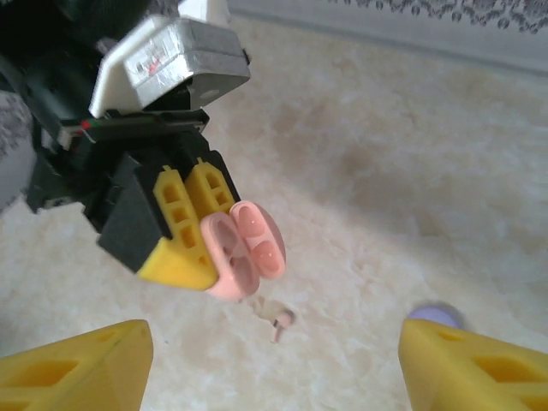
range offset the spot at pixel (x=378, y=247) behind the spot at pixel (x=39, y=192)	8.2 inches
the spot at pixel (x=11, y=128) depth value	24.0 inches
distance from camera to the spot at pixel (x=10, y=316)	18.5 inches
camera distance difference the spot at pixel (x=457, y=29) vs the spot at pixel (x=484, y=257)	5.4 inches
